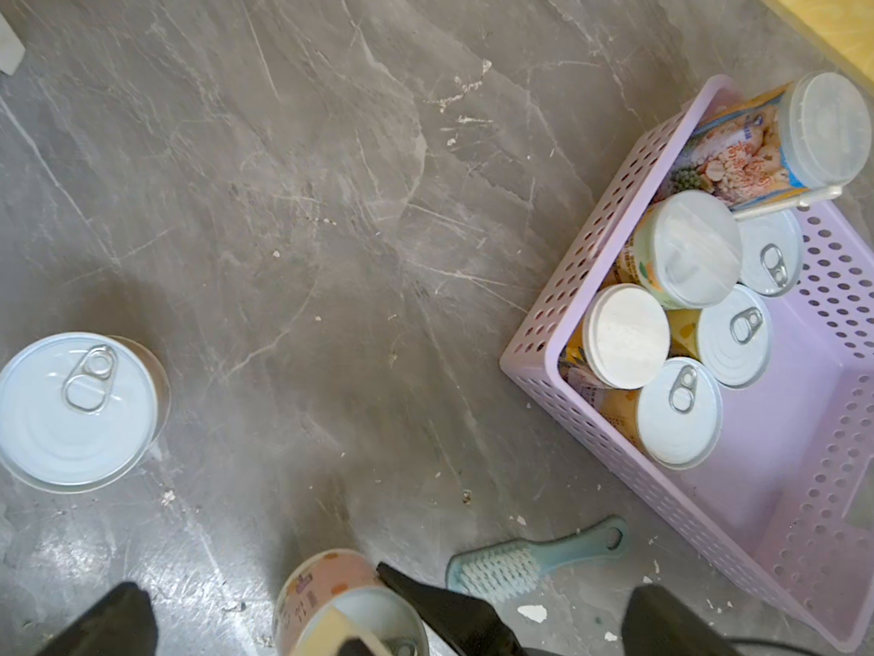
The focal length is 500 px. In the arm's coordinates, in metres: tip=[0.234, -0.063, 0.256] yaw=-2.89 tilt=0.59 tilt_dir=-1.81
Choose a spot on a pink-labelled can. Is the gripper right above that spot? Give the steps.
Pink-labelled can: at (335, 580)
Spot straight below the gripper: (268, 428)
Error right in the picture: about 0.028 m
Error up in the picture: about -0.066 m
Picture right, in the arm's axes = (cos(yaw), sin(yaw)) = (cos(-2.89), sin(-2.89)) = (-0.969, -0.249)
Picture up, in the arm's axes = (-sin(yaw), cos(yaw)) = (0.249, -0.969)
Move = error right * picture right + error up * picture up = 0.028 * (-0.969, -0.249) + (-0.066) * (0.249, -0.969) = (-0.044, 0.057) m
Target = tip + move = (0.234, -0.063) + (-0.044, 0.057) = (0.190, -0.006) m
Length of the move = sqrt((-0.044)^2 + 0.057^2) = 0.072 m
Lined up (within 0.02 m)? 0.072 >= 0.02, so no
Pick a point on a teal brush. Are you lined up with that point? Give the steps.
Teal brush: at (494, 574)
Spot straight below the gripper: (268, 428)
Error right in the picture: about 0.161 m
Error up in the picture: about -0.104 m
Picture right, in the arm's axes = (cos(yaw), sin(yaw)) = (cos(-2.89), sin(-2.89)) = (-0.969, -0.249)
Picture up, in the arm's axes = (-sin(yaw), cos(yaw)) = (0.249, -0.969)
Move = error right * picture right + error up * picture up = 0.161 * (-0.969, -0.249) + (-0.104) * (0.249, -0.969) = (-0.182, 0.061) m
Target = tip + move = (0.234, -0.063) + (-0.182, 0.061) = (0.052, -0.002) m
Length of the move = sqrt((-0.182)^2 + 0.061^2) = 0.192 m
Lined up (within 0.02 m)? 0.192 >= 0.02, so no
